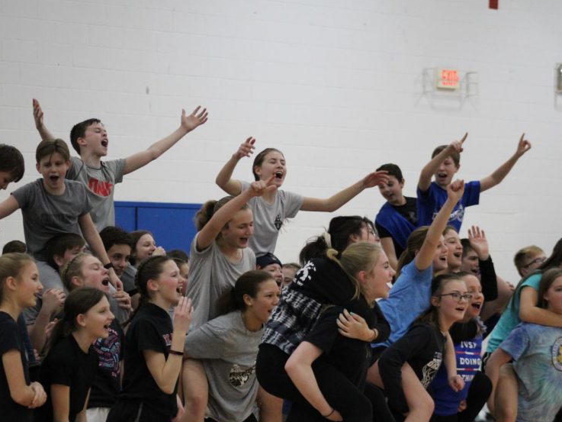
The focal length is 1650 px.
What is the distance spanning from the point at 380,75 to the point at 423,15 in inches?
38.1

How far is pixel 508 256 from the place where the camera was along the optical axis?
731 inches

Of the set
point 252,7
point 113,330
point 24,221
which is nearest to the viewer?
point 113,330

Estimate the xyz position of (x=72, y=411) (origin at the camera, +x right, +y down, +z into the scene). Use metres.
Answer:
(-1.00, 0.96, 7.86)

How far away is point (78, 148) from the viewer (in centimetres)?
1191

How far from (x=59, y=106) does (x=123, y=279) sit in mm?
4057

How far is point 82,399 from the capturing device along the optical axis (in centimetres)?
787

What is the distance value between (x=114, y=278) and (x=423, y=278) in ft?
6.22

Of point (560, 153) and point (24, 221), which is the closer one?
point (24, 221)

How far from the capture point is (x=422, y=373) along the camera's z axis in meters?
9.44

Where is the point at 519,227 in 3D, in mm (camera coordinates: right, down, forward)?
(2704, 182, 18717)

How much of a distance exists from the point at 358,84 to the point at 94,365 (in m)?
9.80

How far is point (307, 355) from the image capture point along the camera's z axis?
7.12 metres

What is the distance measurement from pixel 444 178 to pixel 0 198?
4.03 meters

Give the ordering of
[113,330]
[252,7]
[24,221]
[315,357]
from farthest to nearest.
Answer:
[252,7]
[24,221]
[113,330]
[315,357]

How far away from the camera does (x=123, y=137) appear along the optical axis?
15.3 m

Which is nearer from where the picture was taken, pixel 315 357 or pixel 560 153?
pixel 315 357

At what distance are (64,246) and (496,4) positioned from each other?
32.9ft

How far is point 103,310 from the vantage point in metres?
7.88

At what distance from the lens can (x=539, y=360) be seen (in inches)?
420

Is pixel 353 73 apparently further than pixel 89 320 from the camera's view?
Yes

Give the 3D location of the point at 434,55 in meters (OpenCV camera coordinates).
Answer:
(1.69, -1.72, 18.21)

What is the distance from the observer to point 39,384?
702 cm
